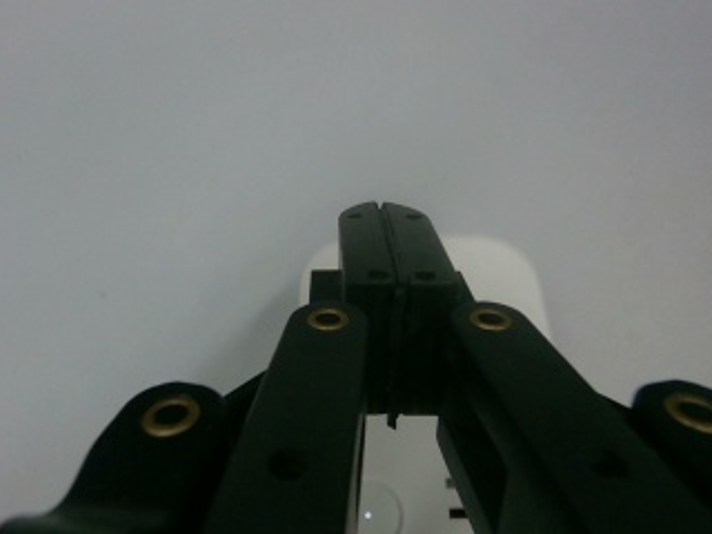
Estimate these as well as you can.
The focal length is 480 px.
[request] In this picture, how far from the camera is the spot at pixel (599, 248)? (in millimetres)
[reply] about 180 mm
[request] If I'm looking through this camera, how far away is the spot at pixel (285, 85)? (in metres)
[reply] about 0.218 m
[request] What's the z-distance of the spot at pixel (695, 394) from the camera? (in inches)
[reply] about 2.6 in
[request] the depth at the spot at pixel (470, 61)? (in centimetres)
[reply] about 22.7 cm
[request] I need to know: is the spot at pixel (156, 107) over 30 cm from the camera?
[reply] no
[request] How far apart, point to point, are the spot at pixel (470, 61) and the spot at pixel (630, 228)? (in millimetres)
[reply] about 105 mm
